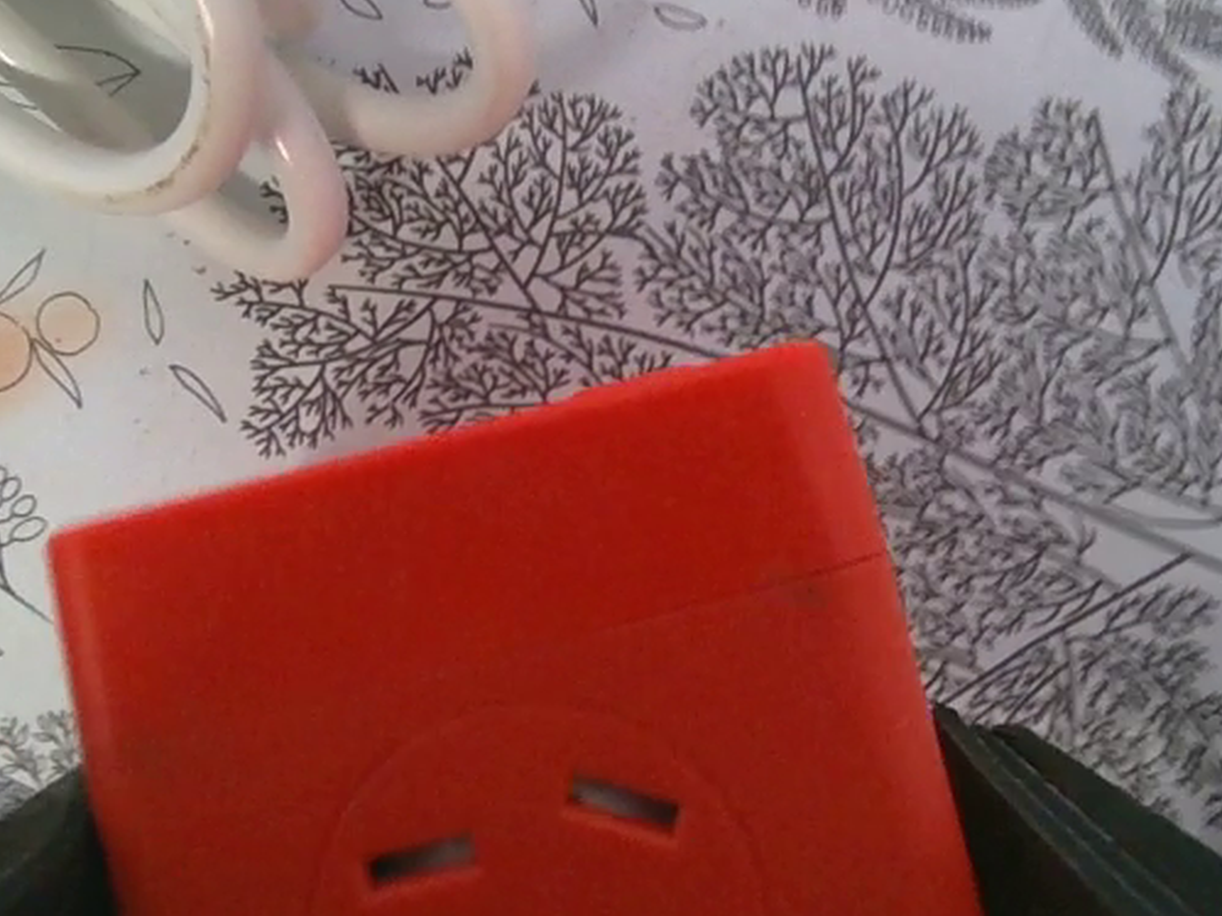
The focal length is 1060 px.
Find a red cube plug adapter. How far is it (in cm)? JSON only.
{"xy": [520, 679], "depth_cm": 7.3}
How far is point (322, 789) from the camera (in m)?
0.07
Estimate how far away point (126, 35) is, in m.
0.13
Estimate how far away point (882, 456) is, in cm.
12.9
